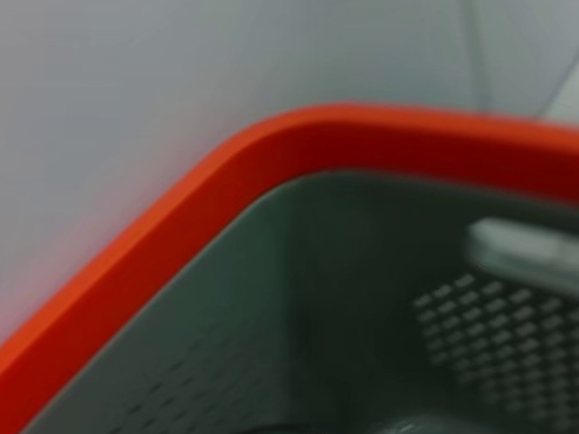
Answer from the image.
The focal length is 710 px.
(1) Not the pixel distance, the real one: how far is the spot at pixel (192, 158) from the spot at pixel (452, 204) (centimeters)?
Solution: 9.2 centimeters
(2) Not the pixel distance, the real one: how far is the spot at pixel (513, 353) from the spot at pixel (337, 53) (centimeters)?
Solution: 13.9 centimeters
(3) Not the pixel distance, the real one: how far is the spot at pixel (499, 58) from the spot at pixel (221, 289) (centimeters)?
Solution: 23.8 centimeters
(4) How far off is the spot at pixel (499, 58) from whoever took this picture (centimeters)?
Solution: 40.6 centimeters
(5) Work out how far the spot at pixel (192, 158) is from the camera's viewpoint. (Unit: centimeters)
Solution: 25.5 centimeters
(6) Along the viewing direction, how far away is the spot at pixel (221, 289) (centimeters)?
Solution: 25.4 centimeters
